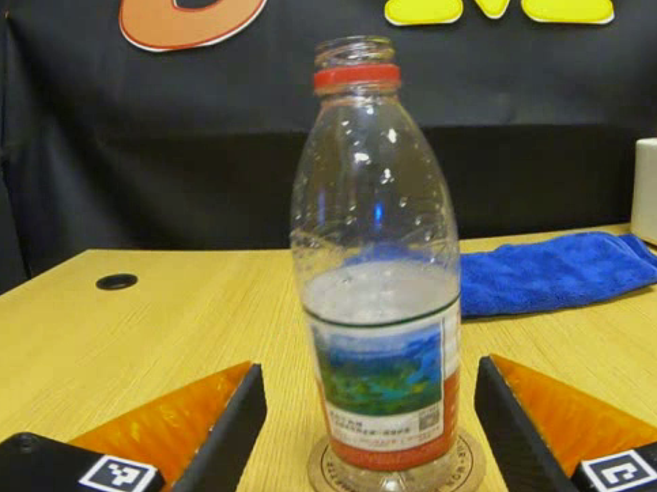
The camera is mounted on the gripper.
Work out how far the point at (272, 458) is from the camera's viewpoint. approx. 20.4 cm
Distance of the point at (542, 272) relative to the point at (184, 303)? approx. 34.7 cm
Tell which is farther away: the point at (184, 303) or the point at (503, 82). the point at (503, 82)
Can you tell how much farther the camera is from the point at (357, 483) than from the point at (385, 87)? approx. 4.2 cm
